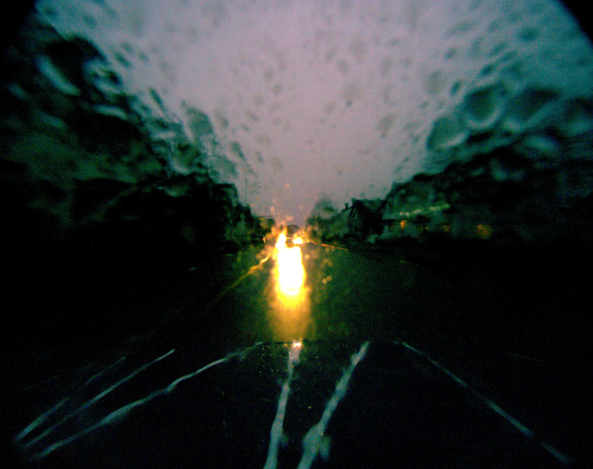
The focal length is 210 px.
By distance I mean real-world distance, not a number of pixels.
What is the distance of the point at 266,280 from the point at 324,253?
8.51 meters

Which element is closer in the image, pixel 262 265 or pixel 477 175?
pixel 477 175

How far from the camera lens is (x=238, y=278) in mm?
7563

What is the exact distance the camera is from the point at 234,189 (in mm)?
34121

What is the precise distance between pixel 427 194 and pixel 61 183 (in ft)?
93.4

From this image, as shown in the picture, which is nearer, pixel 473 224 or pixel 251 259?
pixel 251 259

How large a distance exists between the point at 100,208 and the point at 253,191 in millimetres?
11357

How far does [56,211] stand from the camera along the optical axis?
7.29m

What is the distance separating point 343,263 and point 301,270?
2.54m

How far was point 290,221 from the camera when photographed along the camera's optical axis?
937 inches

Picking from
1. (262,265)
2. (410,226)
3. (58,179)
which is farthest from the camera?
(410,226)

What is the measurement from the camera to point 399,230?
1149 inches

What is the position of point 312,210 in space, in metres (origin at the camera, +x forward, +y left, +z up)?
(45.31, -3.30, 5.66)

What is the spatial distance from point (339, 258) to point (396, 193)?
2226 cm

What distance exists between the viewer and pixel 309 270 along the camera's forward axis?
869 cm

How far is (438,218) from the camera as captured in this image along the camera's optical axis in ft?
72.0

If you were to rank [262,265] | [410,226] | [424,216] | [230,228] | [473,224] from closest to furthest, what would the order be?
[262,265]
[473,224]
[424,216]
[410,226]
[230,228]

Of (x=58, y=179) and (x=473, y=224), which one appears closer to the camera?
(x=58, y=179)

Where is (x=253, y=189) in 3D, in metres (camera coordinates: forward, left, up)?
(19.91, 4.25, 4.53)

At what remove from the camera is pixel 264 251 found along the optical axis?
21.0m

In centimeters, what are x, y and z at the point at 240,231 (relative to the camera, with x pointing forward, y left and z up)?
(3872, 1063, 99)

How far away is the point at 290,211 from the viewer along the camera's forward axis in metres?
23.7

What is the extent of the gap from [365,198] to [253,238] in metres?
28.4
